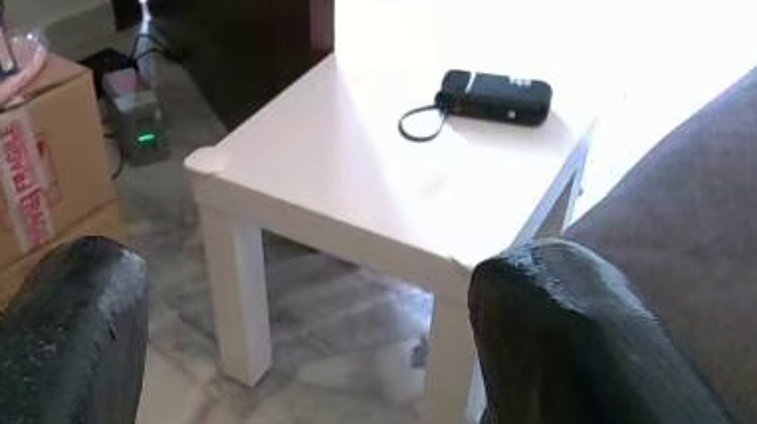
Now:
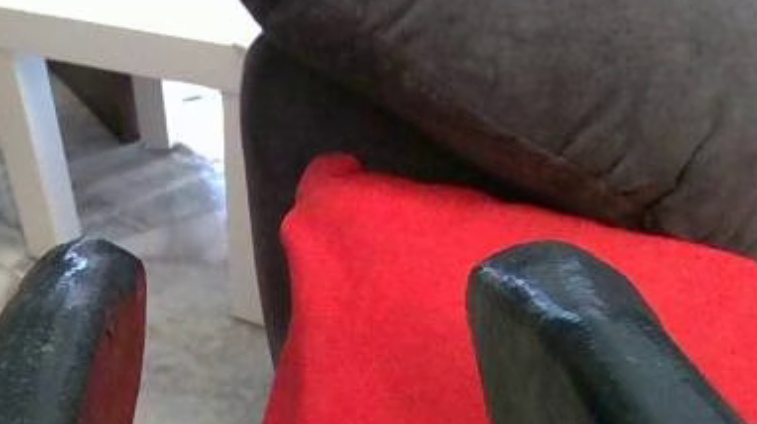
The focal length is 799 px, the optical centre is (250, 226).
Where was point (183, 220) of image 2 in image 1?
[368, 350]
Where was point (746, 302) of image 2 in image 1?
out of view
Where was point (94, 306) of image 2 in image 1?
on the gripper
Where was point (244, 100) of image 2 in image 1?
out of view
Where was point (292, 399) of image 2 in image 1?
out of view
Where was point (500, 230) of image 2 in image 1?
out of view
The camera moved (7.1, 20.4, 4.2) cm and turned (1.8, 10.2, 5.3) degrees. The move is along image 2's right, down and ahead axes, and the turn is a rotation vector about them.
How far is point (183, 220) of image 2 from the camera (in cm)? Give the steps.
Same point in image 1: (368, 350)
Lens distortion: small
Corrected for the turn = (368, 350) rotated by (-1.8, -10.2, -5.3) degrees = (237, 369)
Disparity in y = 369 - 220 = 149 px
Pixels from centre = 369 - 226 = 143 px
Depth = (focal length × move down - pixels from centre × move ahead) / disparity = (799 × 20.4 - 143 × 4.2) / 149 = (16299.6 - 600.6) / 149 = 15699 / 149 = 105.4 cm
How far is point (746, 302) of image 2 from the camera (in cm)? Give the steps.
Same point in image 1: out of view, so can't triangulate
Depth by eye ≈ 28.4 cm
